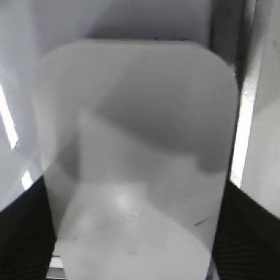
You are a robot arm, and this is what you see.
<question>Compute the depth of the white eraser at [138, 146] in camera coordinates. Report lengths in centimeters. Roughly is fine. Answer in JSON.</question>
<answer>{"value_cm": 9}</answer>
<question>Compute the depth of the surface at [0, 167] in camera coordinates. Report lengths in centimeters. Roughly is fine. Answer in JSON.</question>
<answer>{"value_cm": 14}</answer>
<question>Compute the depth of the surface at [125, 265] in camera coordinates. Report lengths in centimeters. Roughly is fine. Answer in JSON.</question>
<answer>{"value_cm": 12}</answer>
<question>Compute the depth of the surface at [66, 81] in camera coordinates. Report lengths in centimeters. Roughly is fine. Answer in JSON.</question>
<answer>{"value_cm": 8}</answer>
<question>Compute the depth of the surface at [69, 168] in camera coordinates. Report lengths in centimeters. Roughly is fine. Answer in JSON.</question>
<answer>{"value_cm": 9}</answer>
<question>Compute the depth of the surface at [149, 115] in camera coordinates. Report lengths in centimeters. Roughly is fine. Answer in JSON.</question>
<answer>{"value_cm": 8}</answer>
